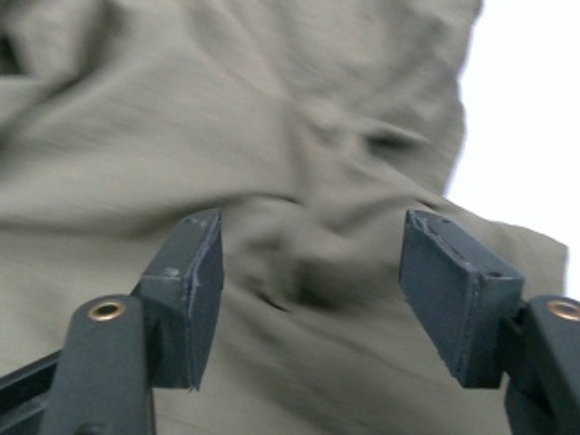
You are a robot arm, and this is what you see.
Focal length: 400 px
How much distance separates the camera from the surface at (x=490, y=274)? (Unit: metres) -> approximately 0.071 m
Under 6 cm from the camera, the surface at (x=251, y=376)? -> no
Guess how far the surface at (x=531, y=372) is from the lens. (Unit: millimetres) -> approximately 64 mm
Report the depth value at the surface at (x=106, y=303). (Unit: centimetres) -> approximately 6.6 cm
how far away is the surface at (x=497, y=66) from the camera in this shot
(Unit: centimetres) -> approximately 22.7 cm
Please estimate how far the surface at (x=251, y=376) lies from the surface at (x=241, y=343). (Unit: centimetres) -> approximately 1.1 cm
